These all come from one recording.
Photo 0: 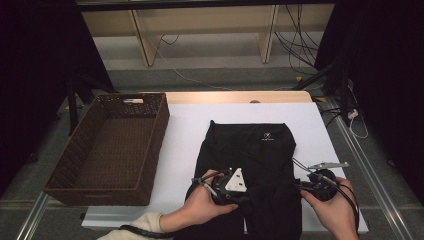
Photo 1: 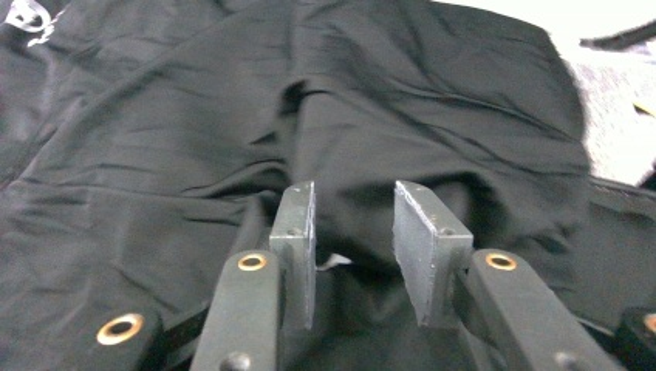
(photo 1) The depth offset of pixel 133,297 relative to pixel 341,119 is -4.3cm.
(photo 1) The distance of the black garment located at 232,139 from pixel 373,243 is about 10.6cm.
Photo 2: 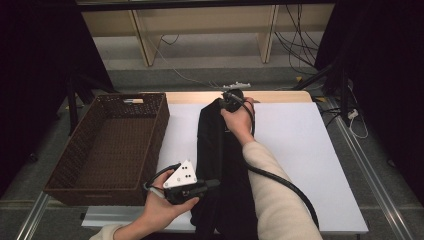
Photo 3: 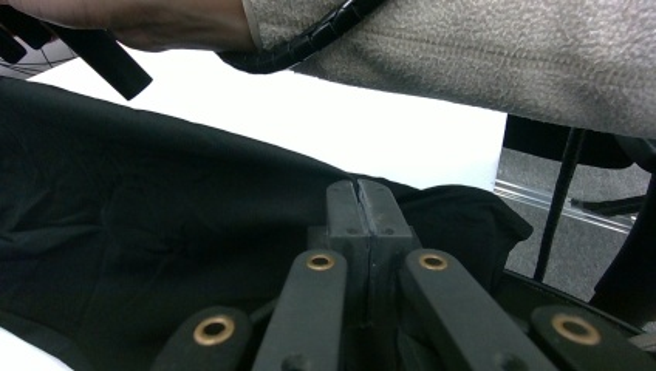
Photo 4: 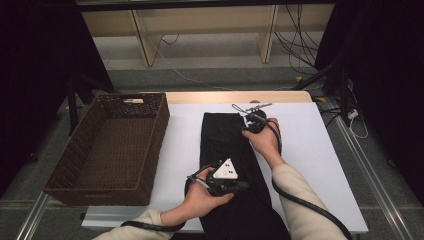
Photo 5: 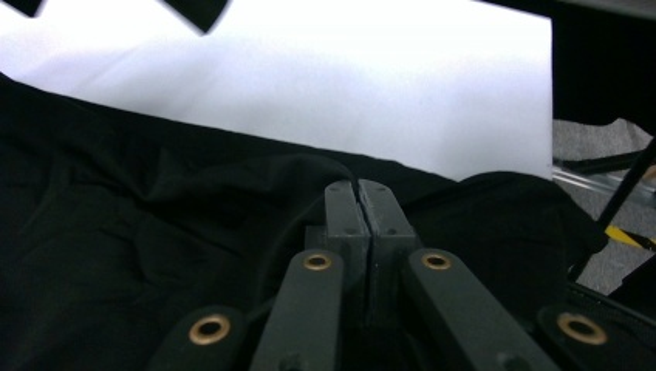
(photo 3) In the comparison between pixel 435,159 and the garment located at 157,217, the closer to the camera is the garment located at 157,217.
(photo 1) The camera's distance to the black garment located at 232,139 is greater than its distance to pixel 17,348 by 6.0cm.
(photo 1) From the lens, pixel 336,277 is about 16.7cm away.
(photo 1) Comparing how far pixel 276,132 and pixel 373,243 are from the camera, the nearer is pixel 373,243.
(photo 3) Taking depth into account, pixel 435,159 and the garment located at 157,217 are 25.8cm apart.
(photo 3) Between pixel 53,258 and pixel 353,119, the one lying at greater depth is pixel 353,119.
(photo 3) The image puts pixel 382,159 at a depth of 33.6cm.
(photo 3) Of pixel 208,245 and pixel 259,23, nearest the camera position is pixel 259,23.
